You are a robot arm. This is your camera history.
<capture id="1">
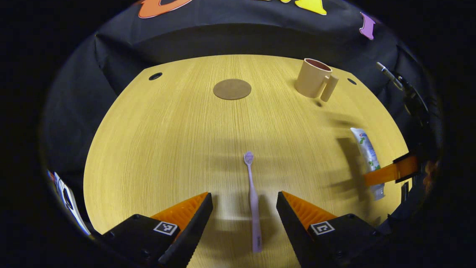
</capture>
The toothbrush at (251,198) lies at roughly 6 inches from the camera.
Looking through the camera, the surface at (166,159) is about 8 inches away.
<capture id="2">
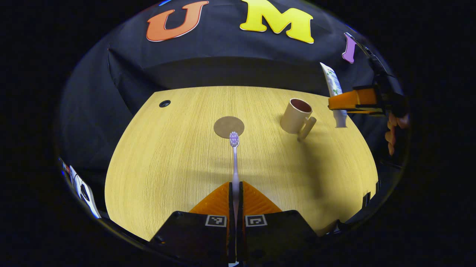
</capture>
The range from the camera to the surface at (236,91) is 21 inches.
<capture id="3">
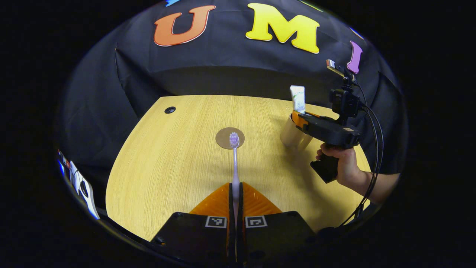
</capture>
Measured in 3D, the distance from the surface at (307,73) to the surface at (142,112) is 42 inches.
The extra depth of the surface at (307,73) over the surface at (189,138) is 3 inches.
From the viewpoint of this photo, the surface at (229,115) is 19 inches away.
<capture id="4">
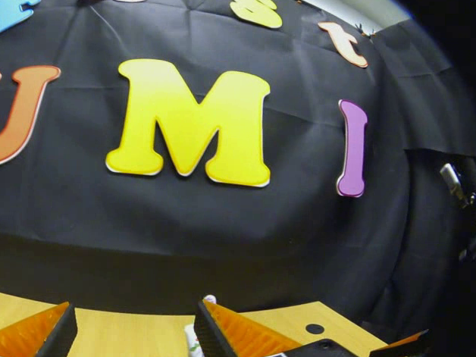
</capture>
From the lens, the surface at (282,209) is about 23 inches away.
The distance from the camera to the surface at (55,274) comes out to 14 inches.
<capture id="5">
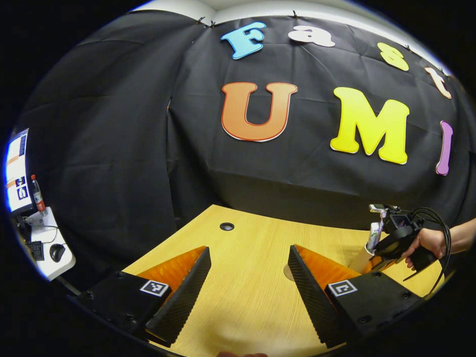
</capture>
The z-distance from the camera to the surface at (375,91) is 15 inches.
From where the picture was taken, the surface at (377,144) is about 17 inches away.
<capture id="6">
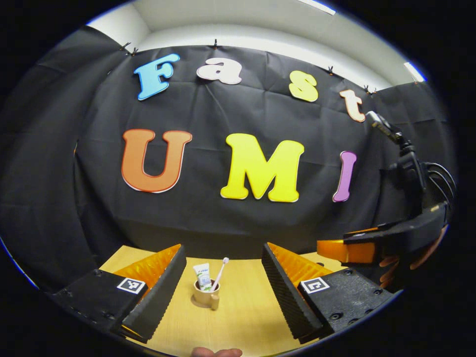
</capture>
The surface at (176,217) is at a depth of 24 inches.
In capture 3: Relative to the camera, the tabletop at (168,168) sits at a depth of 12 inches.
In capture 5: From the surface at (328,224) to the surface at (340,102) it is 24 inches.
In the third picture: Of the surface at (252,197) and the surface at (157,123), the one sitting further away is the surface at (157,123).
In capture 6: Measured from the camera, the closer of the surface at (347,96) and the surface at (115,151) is the surface at (115,151).
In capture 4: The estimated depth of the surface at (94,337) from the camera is 12 inches.
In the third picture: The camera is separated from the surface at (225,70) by 19 inches.
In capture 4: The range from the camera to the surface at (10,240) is 12 inches.
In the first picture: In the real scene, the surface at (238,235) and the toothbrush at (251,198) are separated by 3 inches, point to point.
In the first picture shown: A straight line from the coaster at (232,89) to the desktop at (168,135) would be 7 inches long.
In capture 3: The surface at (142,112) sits 25 inches from the camera.
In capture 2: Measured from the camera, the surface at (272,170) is 11 inches away.
